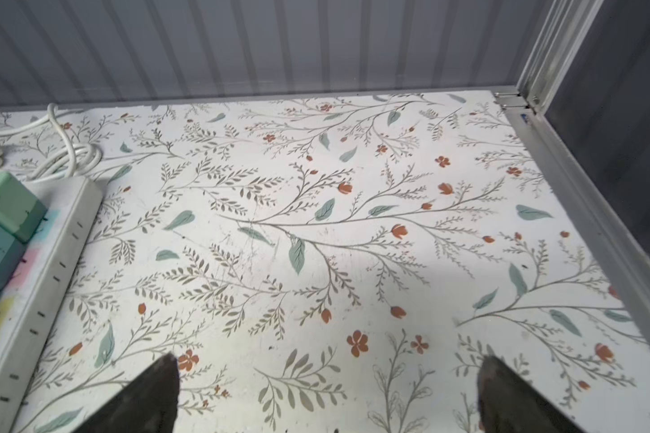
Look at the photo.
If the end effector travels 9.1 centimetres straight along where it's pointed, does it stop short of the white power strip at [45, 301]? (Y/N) Y
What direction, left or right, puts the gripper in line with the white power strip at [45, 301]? left
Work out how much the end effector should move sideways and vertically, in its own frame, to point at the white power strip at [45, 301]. 22.6 centimetres left / 9.1 centimetres down
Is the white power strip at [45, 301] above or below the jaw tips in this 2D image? above
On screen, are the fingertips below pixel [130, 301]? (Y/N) Y
